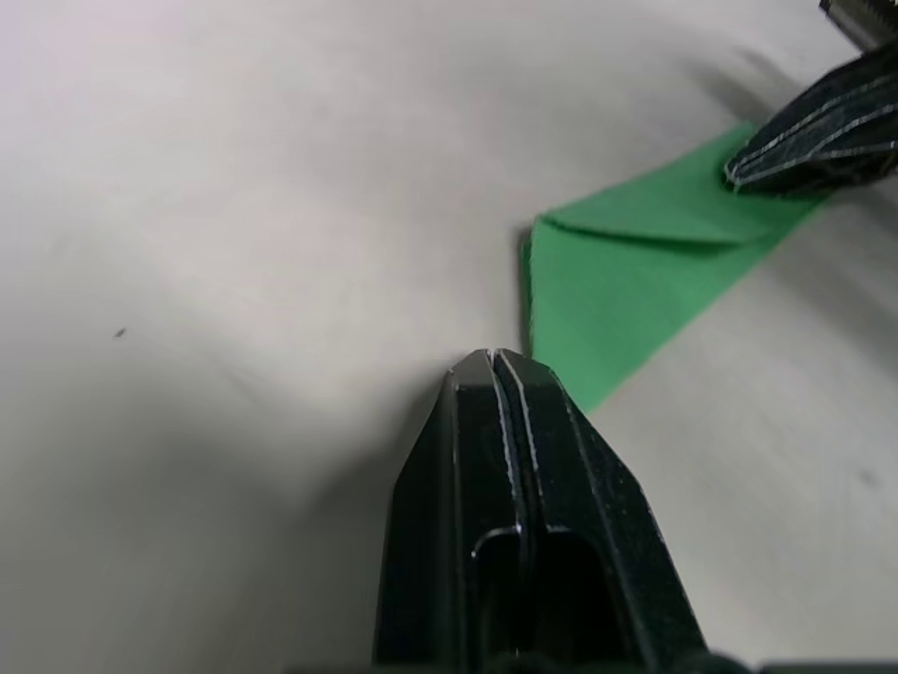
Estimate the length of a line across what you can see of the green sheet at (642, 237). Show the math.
True size ≈ 3.5 cm
Endpoints: (603, 193), (704, 307)
Size in pixels = √((704 − 603)² + (307 − 193)²) = 152 px
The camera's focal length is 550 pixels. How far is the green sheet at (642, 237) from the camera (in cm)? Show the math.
Depth = focal length × true size / size in pixels = 550 × 3.5 / 152 = 12.7 cm
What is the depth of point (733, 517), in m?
0.094
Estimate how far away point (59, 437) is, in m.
0.078
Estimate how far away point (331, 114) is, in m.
0.128
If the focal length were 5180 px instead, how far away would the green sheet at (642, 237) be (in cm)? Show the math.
Depth = focal length × true size / size in pixels = 5180 × 3.5 / 152 = 119.3 cm
